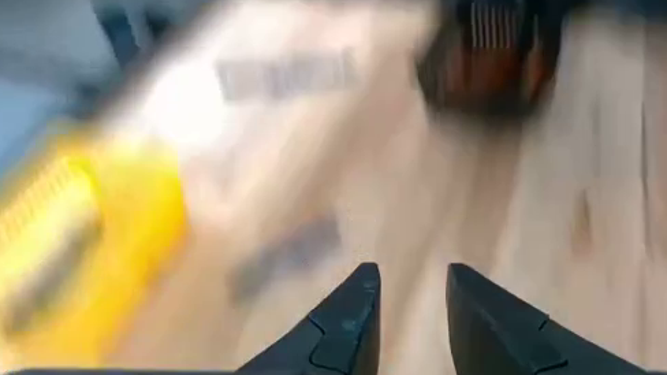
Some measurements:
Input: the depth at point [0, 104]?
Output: 212.0cm.
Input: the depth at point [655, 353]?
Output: 23.8cm.
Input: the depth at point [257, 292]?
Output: 31.2cm.
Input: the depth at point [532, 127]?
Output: 36.8cm.
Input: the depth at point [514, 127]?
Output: 37.1cm.
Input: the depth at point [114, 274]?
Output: 29.2cm.
